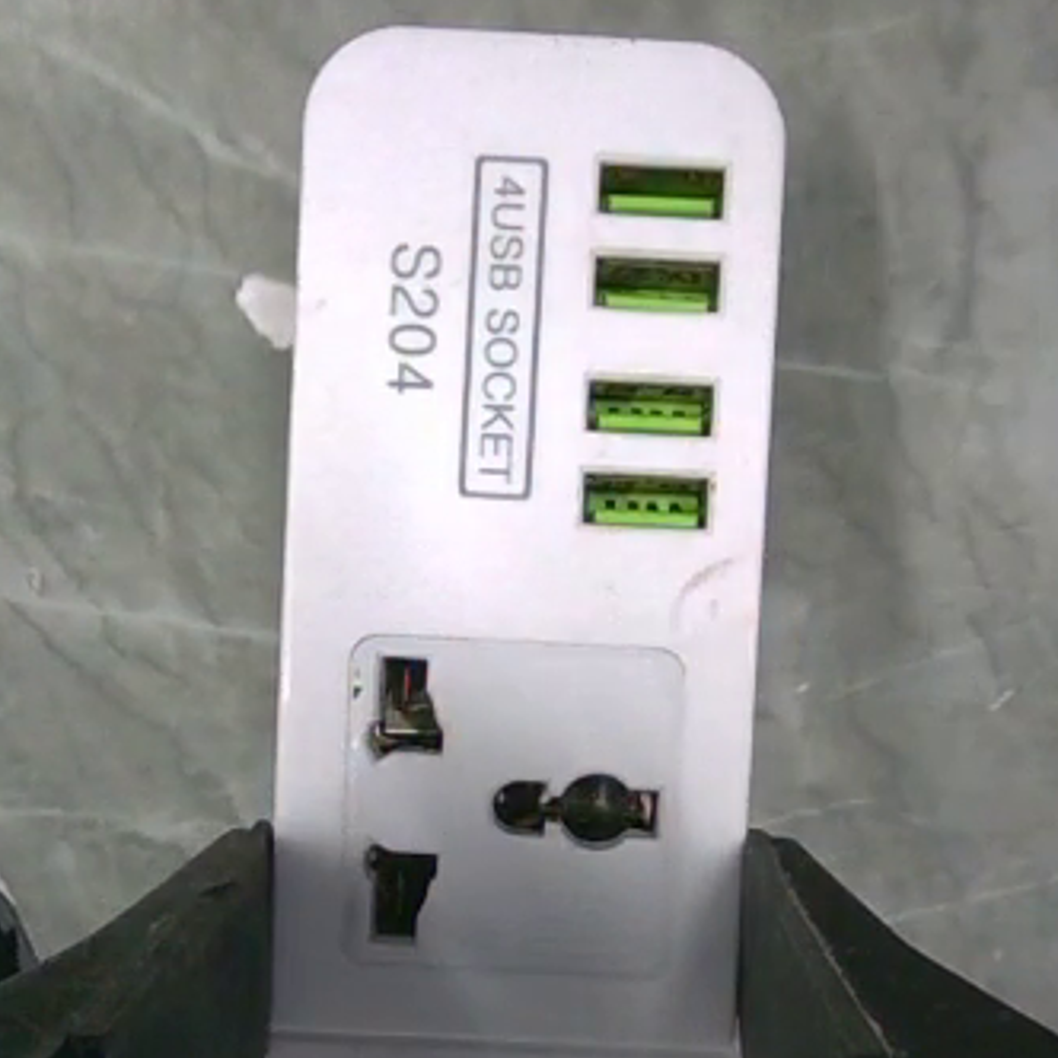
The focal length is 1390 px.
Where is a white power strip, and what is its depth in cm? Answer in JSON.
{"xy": [540, 173], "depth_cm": 13.9}
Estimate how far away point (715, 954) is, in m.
0.15
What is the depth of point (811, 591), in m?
0.20
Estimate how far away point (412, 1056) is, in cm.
14.6
